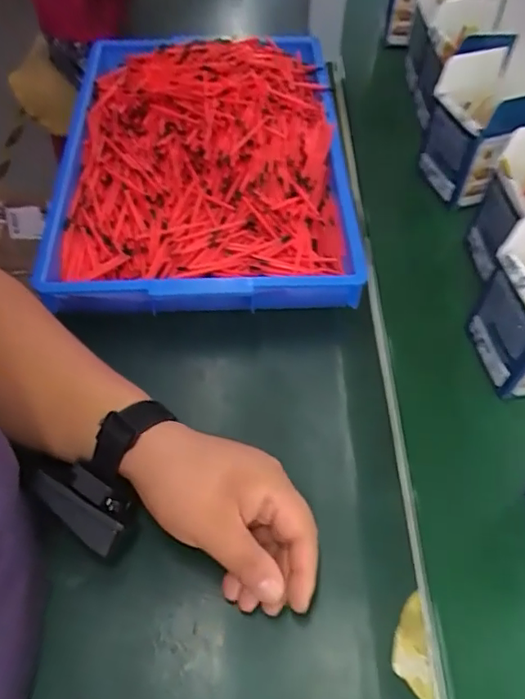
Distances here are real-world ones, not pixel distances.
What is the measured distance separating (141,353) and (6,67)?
0.934 meters

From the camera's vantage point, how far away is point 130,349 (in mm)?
505

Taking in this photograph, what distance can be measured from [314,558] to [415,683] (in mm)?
101

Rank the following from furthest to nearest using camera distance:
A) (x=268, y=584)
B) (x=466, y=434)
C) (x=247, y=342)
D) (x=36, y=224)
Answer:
1. (x=36, y=224)
2. (x=466, y=434)
3. (x=247, y=342)
4. (x=268, y=584)

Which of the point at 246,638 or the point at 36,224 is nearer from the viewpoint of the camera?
the point at 246,638

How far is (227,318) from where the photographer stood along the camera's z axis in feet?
1.682

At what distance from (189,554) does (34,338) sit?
7.24 inches

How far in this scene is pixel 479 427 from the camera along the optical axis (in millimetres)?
607

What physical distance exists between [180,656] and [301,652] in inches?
3.06

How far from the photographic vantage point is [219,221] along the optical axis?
55.6 centimetres

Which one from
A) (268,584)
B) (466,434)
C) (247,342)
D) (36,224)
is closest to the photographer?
(268,584)

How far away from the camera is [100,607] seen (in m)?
0.365

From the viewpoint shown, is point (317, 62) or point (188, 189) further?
point (317, 62)

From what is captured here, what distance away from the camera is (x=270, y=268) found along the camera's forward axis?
0.510m

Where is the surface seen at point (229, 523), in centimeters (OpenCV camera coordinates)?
(-2.0, 10.5, 34.1)

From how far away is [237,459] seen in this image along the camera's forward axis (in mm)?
362

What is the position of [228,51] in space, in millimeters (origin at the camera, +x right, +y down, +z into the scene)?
(-39, -340, 639)

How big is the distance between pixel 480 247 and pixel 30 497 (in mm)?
445

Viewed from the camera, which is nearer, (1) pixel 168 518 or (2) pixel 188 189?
(1) pixel 168 518

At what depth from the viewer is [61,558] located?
0.370 meters

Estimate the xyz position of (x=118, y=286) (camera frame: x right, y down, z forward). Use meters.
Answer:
(-0.122, -0.054, 0.477)

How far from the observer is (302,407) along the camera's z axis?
49.8 centimetres

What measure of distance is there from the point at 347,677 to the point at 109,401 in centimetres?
23.4
